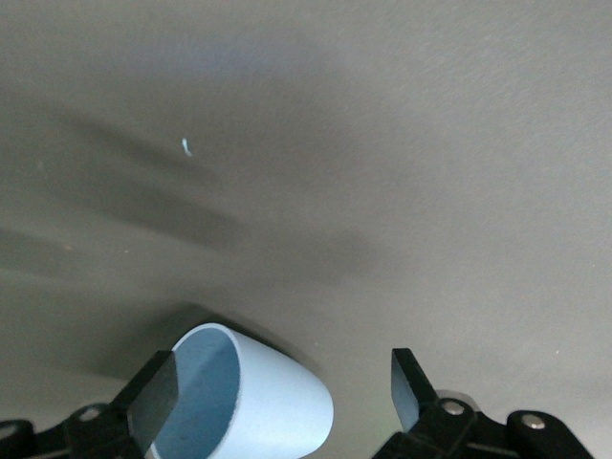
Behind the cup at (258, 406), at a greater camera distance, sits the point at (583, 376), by 273 mm.
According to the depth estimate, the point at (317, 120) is 170 mm from the camera.
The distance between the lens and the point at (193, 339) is 220 mm.
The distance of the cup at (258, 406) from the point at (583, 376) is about 470 mm.
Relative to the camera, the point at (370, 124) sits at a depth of 178 mm.
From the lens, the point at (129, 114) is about 147 mm away.
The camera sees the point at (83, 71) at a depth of 135 mm.
